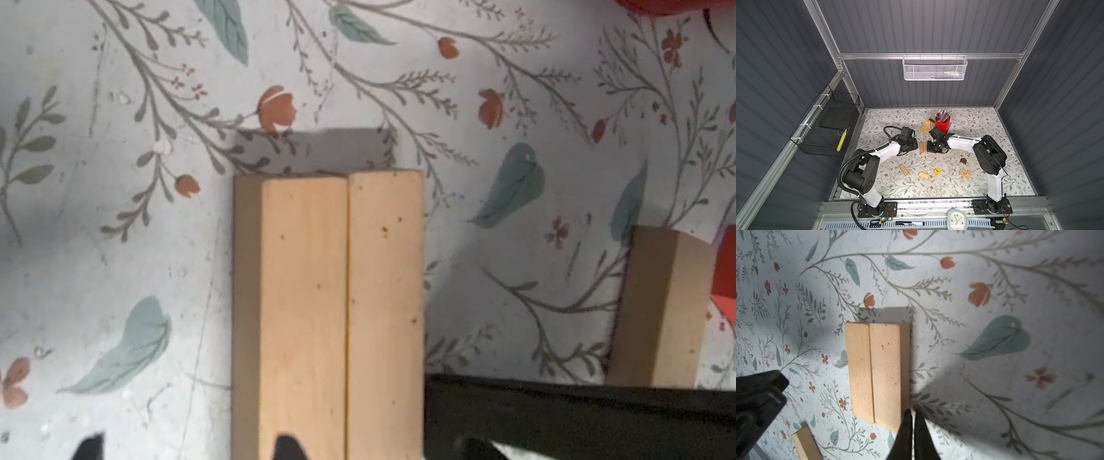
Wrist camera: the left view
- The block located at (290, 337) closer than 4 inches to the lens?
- nope
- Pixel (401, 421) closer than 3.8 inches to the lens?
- nope
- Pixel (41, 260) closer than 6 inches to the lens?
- yep
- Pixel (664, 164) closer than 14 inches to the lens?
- yep
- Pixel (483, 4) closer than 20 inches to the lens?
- yep
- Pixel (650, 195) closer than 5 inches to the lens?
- nope
